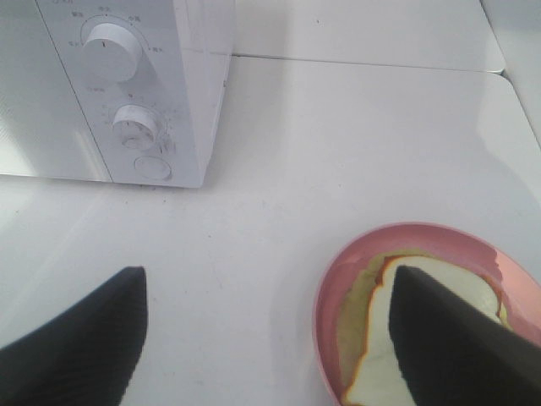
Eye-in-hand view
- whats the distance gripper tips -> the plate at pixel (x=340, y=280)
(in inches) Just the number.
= 10.9
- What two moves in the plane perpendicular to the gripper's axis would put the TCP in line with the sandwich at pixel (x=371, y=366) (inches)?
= right: 3.0 / down: 6.3
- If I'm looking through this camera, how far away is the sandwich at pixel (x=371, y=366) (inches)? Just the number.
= 12.2
